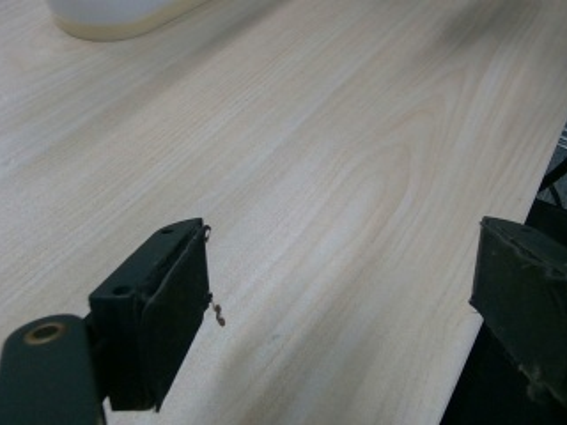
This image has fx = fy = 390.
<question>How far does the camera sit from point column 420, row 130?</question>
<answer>The camera is 18.5 centimeters from point column 420, row 130.</answer>
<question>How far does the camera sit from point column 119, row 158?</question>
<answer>The camera is 17.1 centimeters from point column 119, row 158.</answer>
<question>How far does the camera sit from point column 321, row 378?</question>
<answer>The camera is 12.2 centimeters from point column 321, row 378.</answer>
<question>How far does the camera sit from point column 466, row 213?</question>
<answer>The camera is 15.7 centimeters from point column 466, row 213.</answer>
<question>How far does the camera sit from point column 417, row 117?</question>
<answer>The camera is 18.9 centimeters from point column 417, row 117.</answer>
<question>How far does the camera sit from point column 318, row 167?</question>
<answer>The camera is 17.0 centimeters from point column 318, row 167.</answer>
